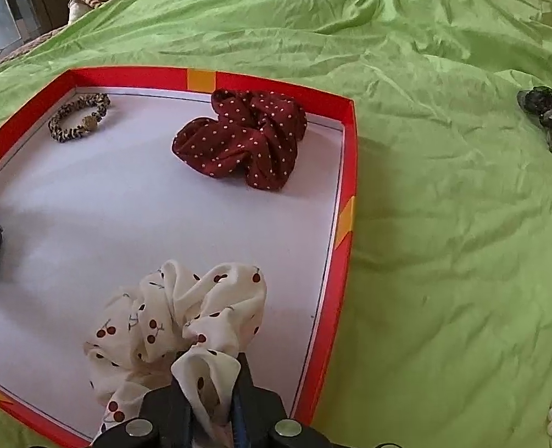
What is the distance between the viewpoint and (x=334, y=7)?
418 mm

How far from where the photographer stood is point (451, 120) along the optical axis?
0.297 metres

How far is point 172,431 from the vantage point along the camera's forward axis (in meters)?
0.066

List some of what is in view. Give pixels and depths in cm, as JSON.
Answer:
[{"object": "sheet", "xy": [457, 170], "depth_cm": 24.7}]

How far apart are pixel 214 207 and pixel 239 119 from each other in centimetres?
6.3

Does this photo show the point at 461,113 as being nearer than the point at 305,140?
No

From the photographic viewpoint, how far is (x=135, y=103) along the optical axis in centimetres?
26.1

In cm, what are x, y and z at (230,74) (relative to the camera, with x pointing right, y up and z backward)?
(-3.1, 12.2, -25.5)

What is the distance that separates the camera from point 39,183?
0.194 metres

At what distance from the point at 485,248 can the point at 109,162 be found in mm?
262

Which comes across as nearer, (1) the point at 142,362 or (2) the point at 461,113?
(1) the point at 142,362

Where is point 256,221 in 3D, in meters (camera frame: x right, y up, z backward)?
(-0.011, 0.001, -0.189)

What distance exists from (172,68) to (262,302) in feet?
0.742

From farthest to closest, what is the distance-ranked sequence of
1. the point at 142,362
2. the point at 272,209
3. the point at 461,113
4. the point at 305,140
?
the point at 461,113 > the point at 305,140 > the point at 272,209 > the point at 142,362

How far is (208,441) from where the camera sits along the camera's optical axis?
0.269ft

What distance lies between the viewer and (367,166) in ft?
0.777

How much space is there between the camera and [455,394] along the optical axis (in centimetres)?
13.7

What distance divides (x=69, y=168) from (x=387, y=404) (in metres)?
0.244
